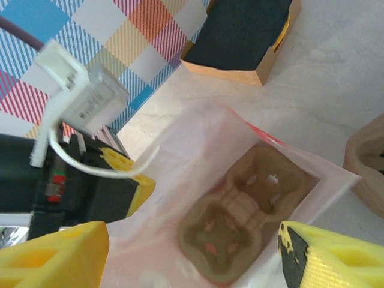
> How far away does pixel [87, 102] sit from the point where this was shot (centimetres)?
14.5
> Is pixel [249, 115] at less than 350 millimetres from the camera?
nope
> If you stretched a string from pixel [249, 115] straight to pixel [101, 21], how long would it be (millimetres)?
387
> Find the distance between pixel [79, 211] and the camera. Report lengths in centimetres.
18.3
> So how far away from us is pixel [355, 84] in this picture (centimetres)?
41.1
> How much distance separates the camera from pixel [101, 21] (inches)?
20.5
